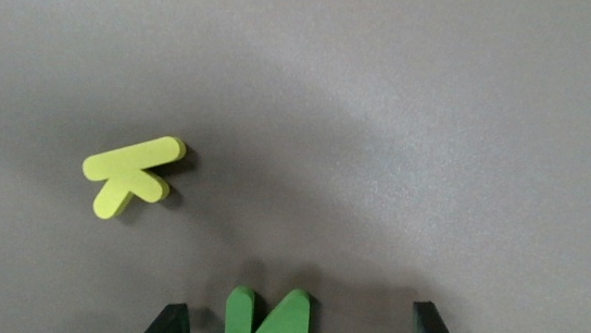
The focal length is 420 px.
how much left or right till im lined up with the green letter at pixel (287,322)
Left by 0.4 centimetres.

